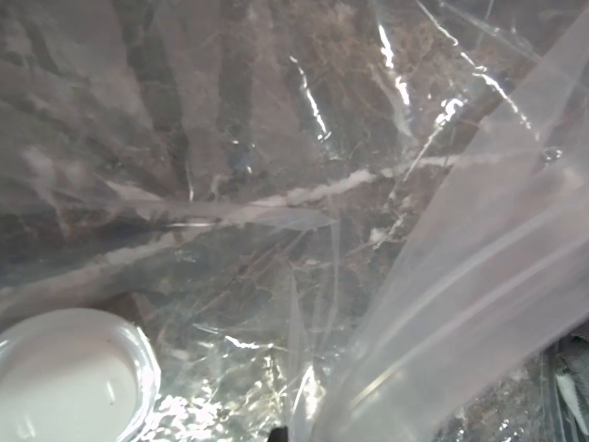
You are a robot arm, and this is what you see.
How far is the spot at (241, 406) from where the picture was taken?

Around 14.4 centimeters

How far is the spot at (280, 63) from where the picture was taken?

Around 13.3 centimeters

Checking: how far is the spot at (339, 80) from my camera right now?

Around 14.1 centimeters

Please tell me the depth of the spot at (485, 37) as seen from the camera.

Around 15.8 centimeters

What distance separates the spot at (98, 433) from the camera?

Around 12.0 centimeters

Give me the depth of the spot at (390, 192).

Around 15.3 centimeters

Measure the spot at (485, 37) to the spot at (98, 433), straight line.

Around 21.3 centimeters

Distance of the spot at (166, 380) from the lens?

Around 13.4 centimeters

